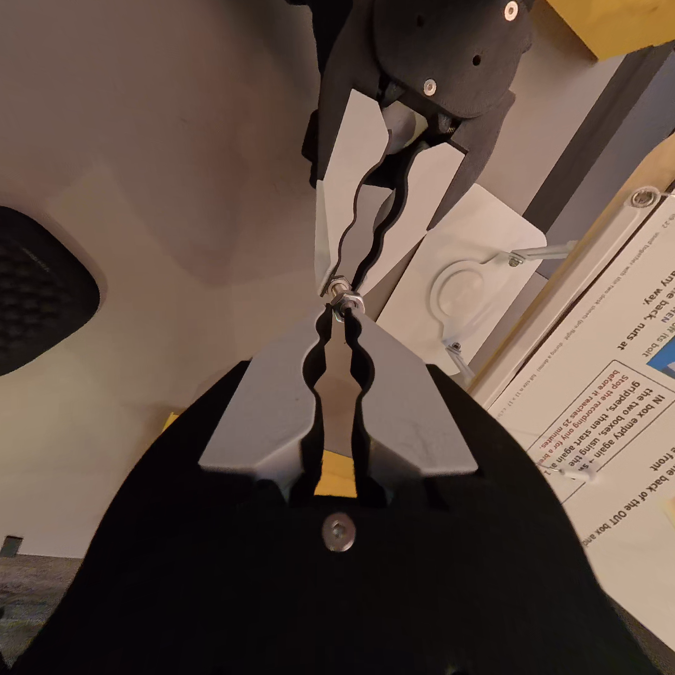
Looking at the spot at (377, 461) and the spot at (311, 248), the one further back is the spot at (311, 248).
Looking at the spot at (305, 10) and the spot at (60, 493), the one further back is the spot at (60, 493).
Looking at the spot at (313, 382) and the spot at (30, 519), the one further back is the spot at (30, 519).
Seen from the camera, the spot at (204, 256) lies at a depth of 12 in.
The distance separating the spot at (305, 10) and the spot at (311, 248) is roughly 8 in.
distance from the spot at (204, 256) to the spot at (313, 382) is roughly 10 in
